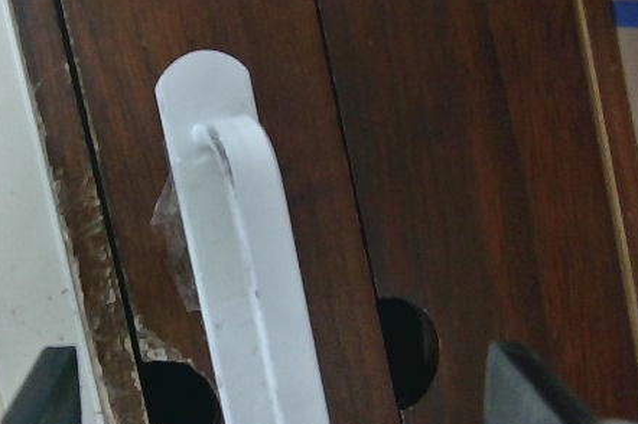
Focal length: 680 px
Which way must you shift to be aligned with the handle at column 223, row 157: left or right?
Left
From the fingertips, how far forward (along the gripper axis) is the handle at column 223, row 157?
Approx. 2.4 centimetres
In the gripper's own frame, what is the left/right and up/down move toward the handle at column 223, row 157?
Left: 1.5 centimetres and up: 4.0 centimetres
